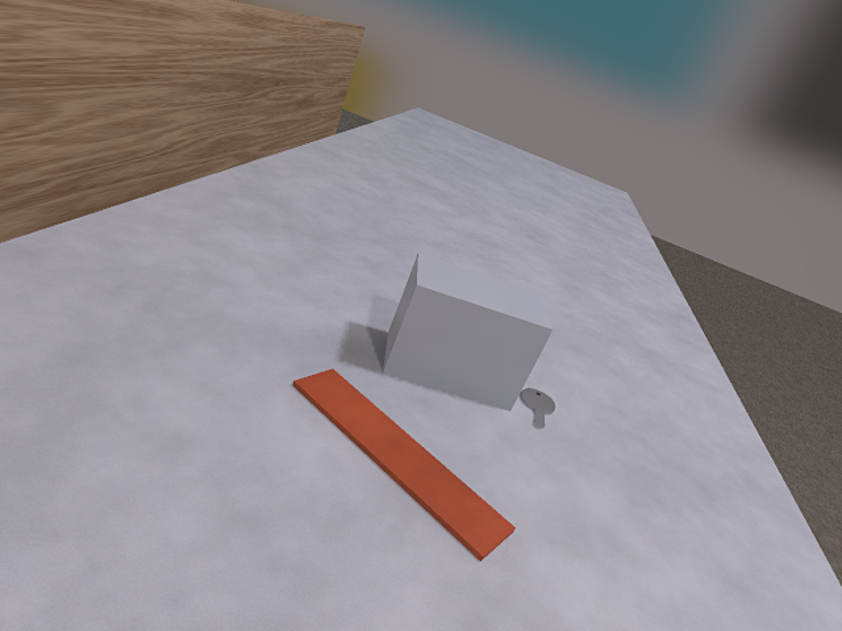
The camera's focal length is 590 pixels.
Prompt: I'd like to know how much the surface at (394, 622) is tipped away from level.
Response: 0°

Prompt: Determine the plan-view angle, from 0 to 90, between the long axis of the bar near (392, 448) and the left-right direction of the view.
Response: 40°

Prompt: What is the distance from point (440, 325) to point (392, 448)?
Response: 4 inches

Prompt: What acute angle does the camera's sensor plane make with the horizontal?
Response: 64°

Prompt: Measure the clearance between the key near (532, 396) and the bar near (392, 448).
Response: 4 inches

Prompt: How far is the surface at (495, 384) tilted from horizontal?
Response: 90°

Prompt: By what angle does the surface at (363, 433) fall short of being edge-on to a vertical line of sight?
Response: 89°

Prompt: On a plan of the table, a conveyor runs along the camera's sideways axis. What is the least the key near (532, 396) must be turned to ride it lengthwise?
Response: 89°

